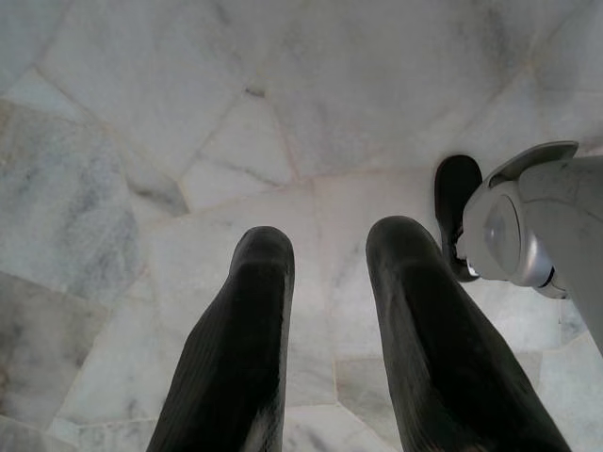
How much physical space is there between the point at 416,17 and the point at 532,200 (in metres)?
0.431

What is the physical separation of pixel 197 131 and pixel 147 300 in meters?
0.321

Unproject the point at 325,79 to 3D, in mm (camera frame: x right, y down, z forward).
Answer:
(33, -226, 594)

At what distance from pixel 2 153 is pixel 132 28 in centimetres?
33.6

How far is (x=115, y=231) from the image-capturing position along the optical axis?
68.7cm

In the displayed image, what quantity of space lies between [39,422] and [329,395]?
0.604m

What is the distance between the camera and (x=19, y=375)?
76.9 cm

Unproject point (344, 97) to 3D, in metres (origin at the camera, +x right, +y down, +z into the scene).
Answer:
(0.062, -0.199, 0.596)

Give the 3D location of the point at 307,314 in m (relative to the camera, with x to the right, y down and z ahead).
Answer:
(0.006, 0.153, 0.664)

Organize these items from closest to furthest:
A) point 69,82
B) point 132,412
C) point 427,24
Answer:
point 427,24 → point 69,82 → point 132,412

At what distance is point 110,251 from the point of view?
2.279ft

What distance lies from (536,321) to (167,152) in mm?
669

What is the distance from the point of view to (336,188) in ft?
2.041

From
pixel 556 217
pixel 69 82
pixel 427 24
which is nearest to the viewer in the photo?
pixel 556 217

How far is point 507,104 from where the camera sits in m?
0.569

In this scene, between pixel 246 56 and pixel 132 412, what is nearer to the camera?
pixel 246 56

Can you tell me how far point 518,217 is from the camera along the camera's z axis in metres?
0.267

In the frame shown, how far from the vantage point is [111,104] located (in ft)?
2.123

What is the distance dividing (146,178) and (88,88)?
0.178 meters

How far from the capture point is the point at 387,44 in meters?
0.575

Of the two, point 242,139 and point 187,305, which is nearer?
point 242,139

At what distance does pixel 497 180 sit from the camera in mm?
326

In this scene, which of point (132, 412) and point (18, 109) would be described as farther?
point (132, 412)
